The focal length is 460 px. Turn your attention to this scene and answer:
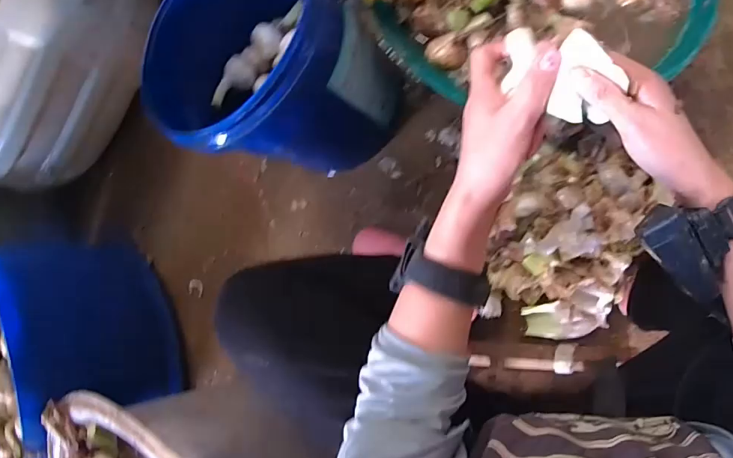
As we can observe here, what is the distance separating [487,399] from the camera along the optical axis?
1.783 feet

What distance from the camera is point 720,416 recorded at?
0.28m

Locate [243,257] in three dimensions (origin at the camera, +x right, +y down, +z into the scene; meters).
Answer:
(-0.263, 0.059, 0.952)

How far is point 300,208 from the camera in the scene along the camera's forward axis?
893 mm

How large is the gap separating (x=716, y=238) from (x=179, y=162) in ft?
3.58

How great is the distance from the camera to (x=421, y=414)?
0.30 metres

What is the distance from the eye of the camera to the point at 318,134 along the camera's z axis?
0.74 metres

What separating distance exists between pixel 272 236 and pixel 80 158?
0.60 m

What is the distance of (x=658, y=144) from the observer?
9.54 inches

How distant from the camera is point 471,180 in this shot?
31.1 cm

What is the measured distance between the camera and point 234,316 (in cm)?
45.9

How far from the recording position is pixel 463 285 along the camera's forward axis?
0.33m

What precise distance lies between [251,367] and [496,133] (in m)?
0.32

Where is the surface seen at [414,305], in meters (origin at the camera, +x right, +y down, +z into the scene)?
(0.034, 0.055, 0.330)

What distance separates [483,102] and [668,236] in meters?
0.16

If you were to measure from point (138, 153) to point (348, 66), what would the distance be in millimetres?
830

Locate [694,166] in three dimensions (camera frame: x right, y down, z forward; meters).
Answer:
(0.205, -0.041, 0.236)
